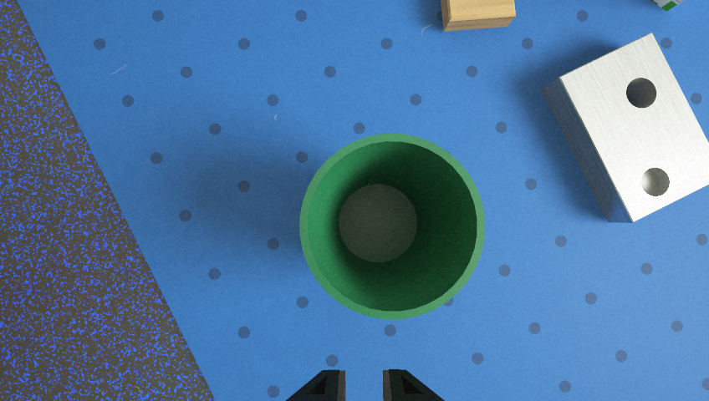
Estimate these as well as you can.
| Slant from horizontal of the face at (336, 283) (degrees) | 82° |
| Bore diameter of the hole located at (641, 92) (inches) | 0.6 in |
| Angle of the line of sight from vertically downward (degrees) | 3° |
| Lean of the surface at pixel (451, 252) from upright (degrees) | 8° |
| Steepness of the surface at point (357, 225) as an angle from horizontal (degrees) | 0° |
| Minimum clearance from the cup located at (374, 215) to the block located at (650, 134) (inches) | 3.5 in |
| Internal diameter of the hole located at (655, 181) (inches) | 0.6 in |
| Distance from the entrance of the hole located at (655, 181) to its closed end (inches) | 0.3 in |
